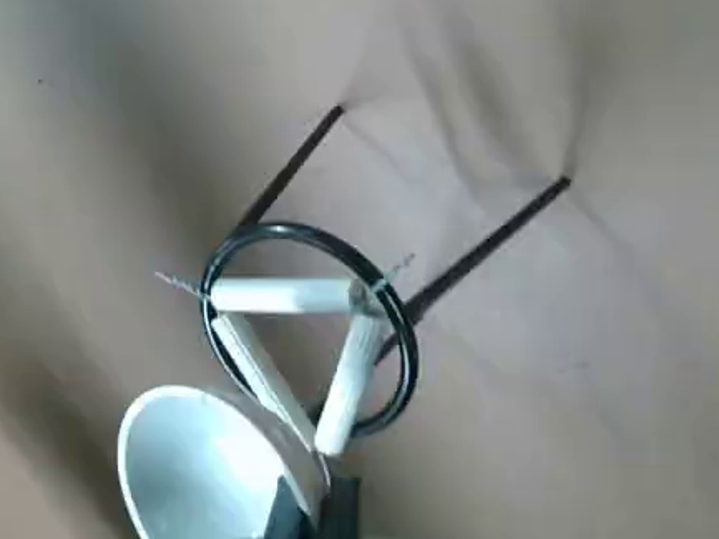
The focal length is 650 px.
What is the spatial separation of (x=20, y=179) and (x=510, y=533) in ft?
1.294

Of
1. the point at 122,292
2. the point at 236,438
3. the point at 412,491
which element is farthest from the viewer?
the point at 122,292

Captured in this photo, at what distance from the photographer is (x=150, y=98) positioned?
35.7 cm

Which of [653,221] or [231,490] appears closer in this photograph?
[231,490]

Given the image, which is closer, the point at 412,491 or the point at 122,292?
the point at 412,491

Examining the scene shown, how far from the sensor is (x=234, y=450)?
160 millimetres

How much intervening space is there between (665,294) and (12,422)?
1.903 ft

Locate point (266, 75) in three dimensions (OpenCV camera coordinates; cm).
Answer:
(-4.6, -9.6, 31.9)

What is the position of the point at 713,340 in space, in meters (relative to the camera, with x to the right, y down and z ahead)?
(0.155, 0.032, 0.280)

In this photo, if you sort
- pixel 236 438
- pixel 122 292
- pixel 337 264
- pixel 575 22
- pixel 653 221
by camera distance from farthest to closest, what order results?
pixel 122 292, pixel 337 264, pixel 653 221, pixel 575 22, pixel 236 438

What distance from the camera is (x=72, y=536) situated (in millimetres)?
662

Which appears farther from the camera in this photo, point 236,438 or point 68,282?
point 68,282

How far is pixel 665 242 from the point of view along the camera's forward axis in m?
0.271

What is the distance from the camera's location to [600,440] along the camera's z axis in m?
0.328

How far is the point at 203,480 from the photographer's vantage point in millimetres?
165

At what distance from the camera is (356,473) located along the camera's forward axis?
1.386ft

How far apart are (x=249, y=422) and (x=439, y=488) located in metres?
0.280

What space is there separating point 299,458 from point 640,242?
19.6cm

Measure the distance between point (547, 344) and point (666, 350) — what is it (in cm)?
5.4

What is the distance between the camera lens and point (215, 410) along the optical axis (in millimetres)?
155

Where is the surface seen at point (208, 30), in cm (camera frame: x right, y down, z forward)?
(-7.5, -11.9, 32.1)

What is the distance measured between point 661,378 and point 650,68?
0.142 metres

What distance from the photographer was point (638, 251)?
277mm
